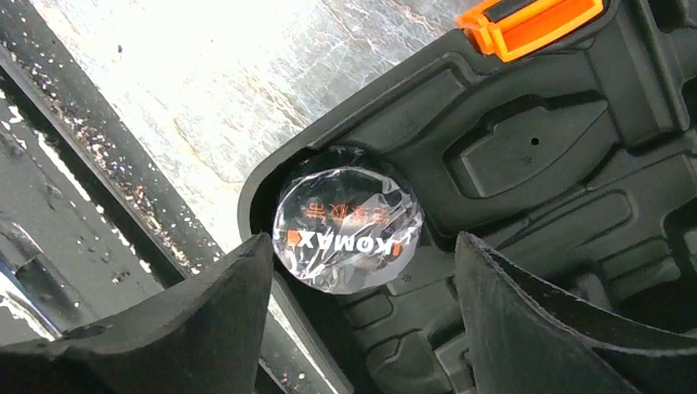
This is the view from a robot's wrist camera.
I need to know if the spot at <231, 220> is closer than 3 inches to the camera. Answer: no
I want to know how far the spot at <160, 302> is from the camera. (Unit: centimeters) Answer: around 9.3 centimeters
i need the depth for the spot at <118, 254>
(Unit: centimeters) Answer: around 22.2 centimeters
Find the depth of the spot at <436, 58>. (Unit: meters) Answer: around 0.146 meters
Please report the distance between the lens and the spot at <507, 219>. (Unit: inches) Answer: around 7.1 inches
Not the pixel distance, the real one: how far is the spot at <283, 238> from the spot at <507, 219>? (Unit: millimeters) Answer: around 86 millimeters
